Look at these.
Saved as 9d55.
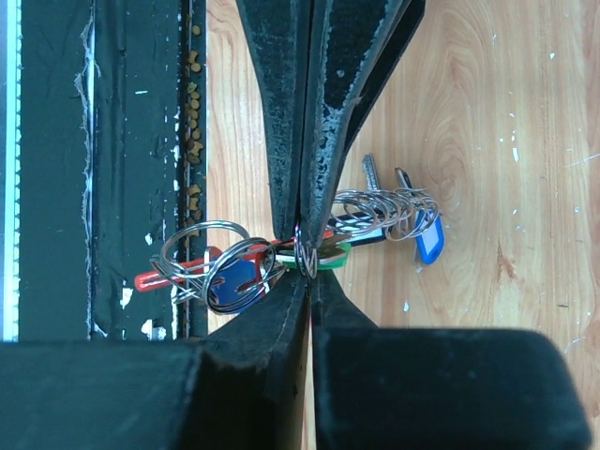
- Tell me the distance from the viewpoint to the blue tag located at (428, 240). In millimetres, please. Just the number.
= 255
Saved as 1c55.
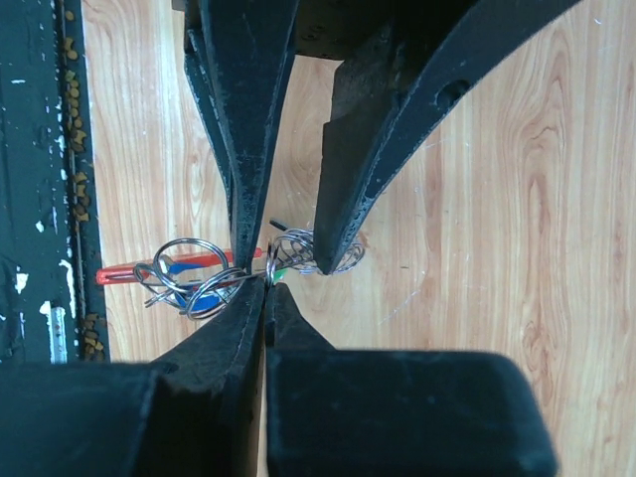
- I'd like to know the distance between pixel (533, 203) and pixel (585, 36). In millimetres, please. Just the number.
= 144
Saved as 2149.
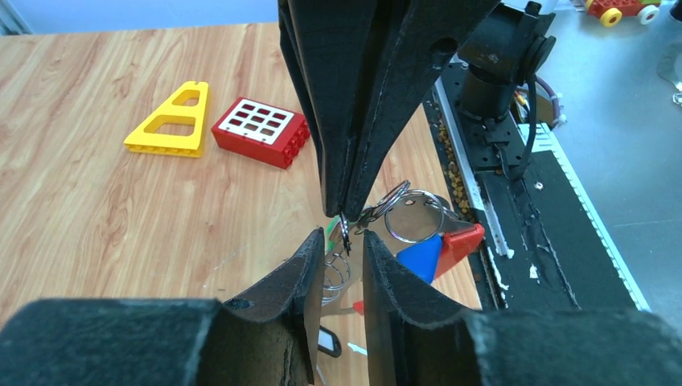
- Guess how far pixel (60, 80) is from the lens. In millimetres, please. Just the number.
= 517
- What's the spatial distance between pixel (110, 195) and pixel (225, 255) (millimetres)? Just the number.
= 167
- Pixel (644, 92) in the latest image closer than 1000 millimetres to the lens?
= Yes.
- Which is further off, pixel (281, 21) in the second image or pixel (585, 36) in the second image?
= pixel (585, 36) in the second image
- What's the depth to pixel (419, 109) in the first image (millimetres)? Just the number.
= 267
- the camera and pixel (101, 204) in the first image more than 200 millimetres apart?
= Yes.
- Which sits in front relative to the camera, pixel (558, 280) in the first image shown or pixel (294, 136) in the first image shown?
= pixel (294, 136) in the first image shown
